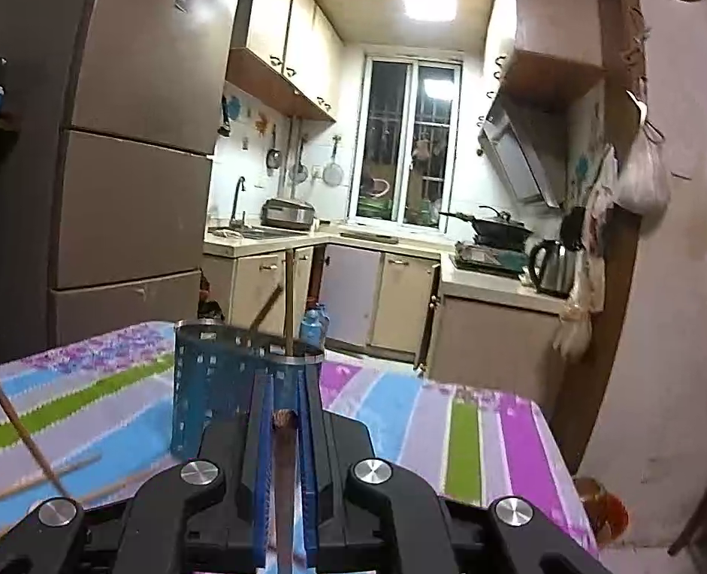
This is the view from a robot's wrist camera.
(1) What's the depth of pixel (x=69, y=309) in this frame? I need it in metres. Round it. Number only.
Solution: 0.87
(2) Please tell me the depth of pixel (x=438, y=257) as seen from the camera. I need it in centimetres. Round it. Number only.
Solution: 301
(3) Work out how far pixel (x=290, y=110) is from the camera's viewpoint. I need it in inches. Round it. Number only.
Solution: 124
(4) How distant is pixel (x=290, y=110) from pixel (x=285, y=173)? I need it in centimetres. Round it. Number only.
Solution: 55
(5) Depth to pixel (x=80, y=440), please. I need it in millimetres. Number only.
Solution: 414
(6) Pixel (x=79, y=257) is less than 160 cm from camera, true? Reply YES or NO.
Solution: YES.
